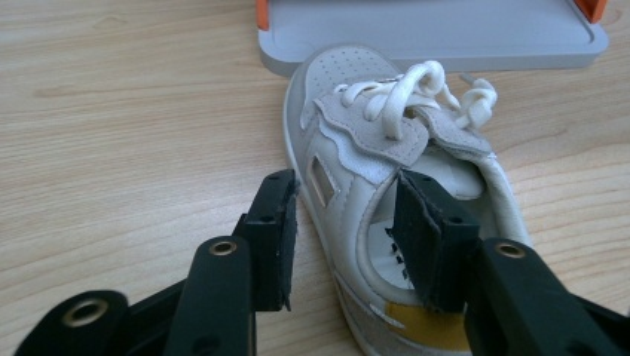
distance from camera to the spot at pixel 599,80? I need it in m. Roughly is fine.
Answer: 0.22 m
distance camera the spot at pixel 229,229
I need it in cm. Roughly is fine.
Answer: 16 cm
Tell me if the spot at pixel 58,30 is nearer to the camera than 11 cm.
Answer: no
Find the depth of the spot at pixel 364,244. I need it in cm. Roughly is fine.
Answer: 9 cm
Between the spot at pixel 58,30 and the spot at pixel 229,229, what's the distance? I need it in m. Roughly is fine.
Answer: 0.19 m
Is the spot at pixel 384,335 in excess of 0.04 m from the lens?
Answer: yes
